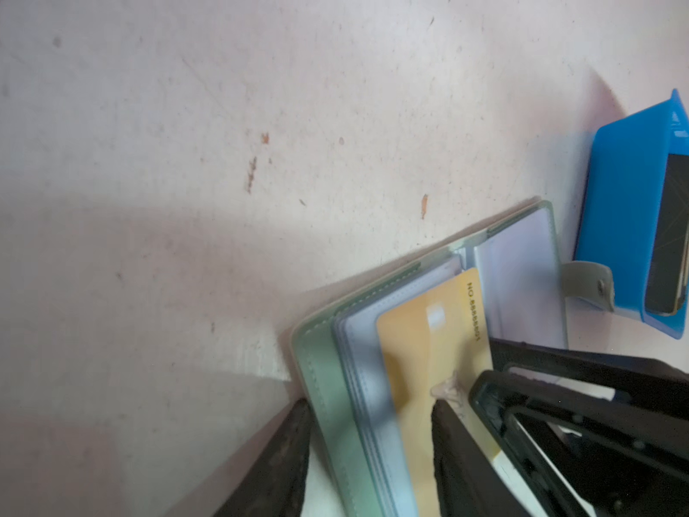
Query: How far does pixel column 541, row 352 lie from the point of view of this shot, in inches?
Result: Estimated at 4.7 in.
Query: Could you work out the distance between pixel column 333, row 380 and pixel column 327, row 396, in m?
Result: Around 0.005 m.
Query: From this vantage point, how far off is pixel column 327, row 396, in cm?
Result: I'd say 9.1 cm.
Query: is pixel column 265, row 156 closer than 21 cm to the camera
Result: Yes.
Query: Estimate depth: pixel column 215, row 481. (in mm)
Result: I'd estimate 89 mm.
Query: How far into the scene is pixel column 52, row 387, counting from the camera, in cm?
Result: Depth: 7.2 cm.
